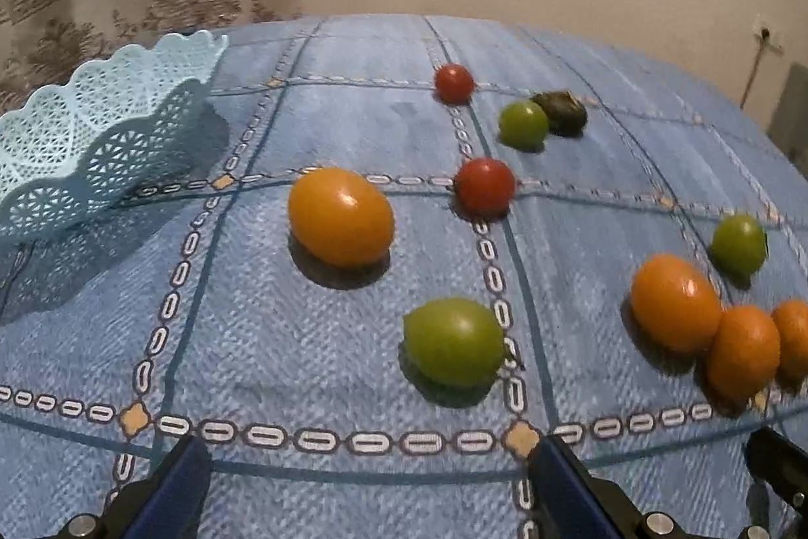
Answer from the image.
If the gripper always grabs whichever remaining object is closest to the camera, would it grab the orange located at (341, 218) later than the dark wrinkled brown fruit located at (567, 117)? no
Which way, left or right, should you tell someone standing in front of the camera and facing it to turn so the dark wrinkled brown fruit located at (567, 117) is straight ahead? left
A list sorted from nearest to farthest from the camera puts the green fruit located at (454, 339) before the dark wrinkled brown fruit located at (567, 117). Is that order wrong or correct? correct
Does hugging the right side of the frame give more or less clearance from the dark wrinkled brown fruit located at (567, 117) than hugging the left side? less
